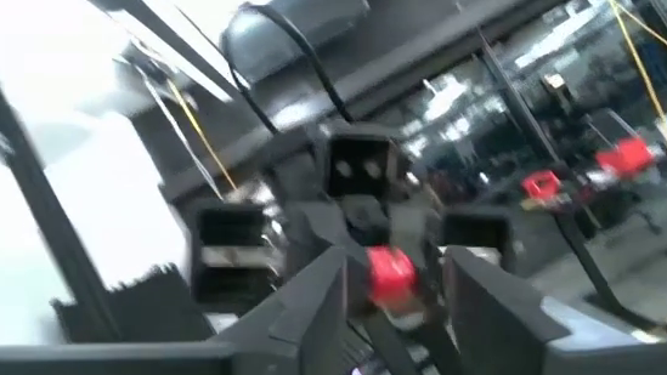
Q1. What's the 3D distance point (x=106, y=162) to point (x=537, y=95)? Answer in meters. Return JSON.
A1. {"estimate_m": 4.04}

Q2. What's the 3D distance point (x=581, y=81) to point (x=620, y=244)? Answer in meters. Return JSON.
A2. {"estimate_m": 1.57}

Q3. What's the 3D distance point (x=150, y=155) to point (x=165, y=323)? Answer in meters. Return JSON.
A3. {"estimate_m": 1.58}

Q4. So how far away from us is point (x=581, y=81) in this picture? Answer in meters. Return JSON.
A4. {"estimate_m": 3.64}

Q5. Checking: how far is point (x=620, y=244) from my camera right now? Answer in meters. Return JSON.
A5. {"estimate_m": 3.28}

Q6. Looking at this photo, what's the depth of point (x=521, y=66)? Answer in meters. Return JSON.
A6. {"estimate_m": 3.72}

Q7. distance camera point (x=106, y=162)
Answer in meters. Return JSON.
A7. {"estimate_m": 3.64}

